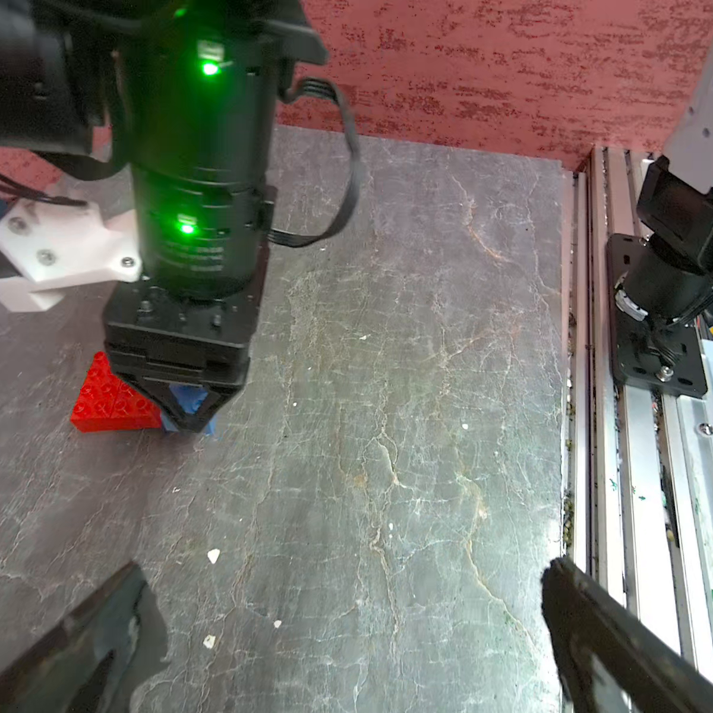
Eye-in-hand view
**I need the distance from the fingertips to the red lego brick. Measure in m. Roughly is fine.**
0.29 metres

